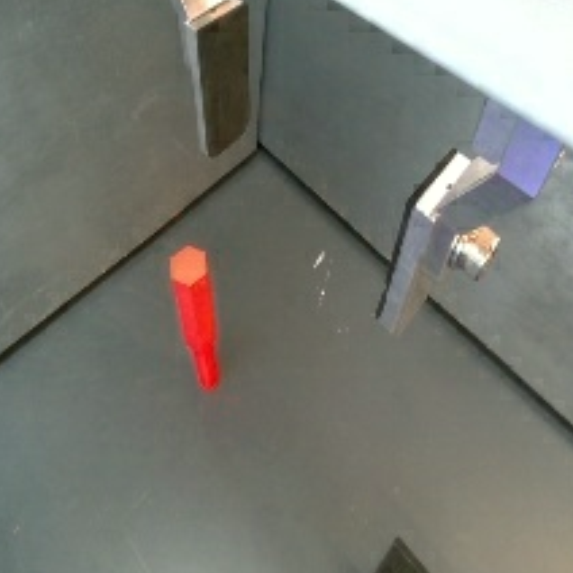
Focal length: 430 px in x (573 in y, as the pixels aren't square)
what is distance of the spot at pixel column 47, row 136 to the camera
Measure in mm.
I'd say 328 mm.

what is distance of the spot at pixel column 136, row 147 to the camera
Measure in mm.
I'd say 368 mm.

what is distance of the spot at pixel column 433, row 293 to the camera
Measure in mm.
I'd say 351 mm.

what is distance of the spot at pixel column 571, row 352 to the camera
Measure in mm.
I'd say 304 mm.

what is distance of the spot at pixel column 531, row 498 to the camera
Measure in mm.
I'd say 284 mm.

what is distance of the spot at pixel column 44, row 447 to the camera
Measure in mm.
I'd say 290 mm.

